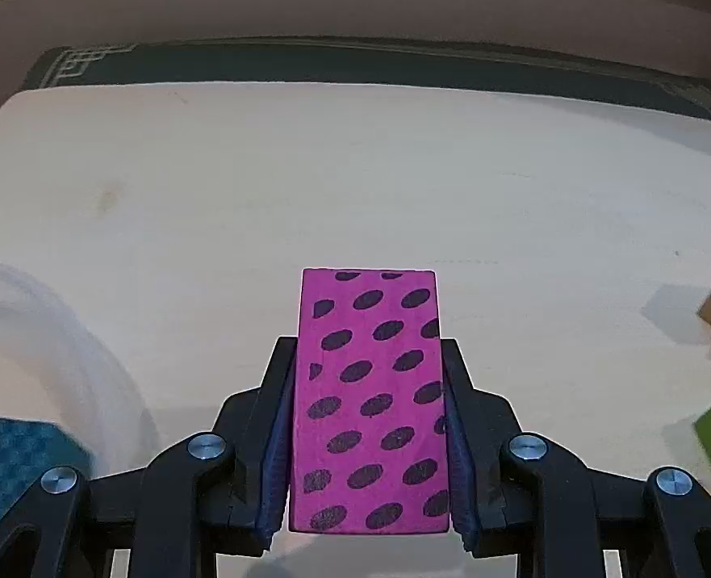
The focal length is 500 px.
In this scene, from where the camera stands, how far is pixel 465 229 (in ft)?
0.85

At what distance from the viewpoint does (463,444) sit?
8.4 cm

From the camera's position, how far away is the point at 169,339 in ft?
0.69

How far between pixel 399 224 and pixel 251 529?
209mm

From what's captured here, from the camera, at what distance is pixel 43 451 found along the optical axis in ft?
0.43

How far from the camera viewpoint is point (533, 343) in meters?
0.21

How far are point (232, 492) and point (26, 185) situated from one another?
0.989ft

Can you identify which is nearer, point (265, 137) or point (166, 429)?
point (166, 429)

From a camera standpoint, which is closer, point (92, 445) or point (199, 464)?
point (199, 464)

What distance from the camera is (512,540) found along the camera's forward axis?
6.8cm

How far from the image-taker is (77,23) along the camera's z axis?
415 mm

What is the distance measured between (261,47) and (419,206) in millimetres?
258

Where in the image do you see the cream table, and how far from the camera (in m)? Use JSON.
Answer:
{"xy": [282, 177], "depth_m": 0.286}

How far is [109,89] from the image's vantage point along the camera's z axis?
35.8 cm

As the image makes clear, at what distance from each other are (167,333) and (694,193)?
1.128 ft

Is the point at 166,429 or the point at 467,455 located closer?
the point at 467,455

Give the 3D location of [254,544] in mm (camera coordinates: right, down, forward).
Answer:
(-16, 40, 70)

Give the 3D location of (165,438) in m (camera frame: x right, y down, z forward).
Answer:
(-0.073, 0.060, 0.178)

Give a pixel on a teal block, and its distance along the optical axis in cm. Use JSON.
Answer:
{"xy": [28, 463], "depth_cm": 12.9}
